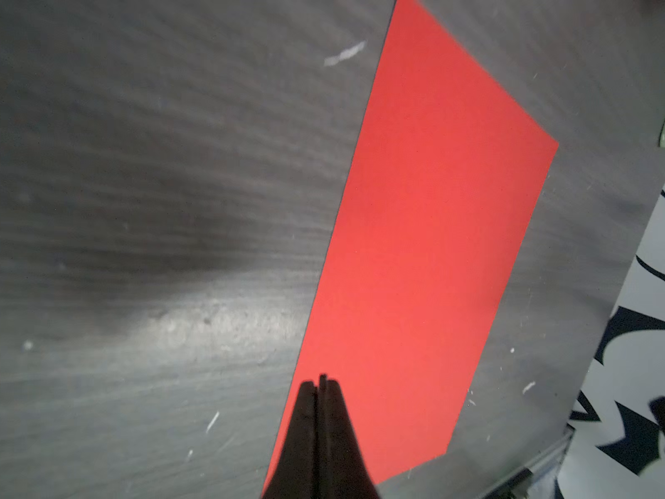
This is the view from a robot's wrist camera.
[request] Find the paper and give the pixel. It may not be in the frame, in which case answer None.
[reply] x=426, y=260
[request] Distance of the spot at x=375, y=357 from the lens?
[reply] About 19 cm.
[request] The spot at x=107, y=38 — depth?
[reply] 8 cm or so.
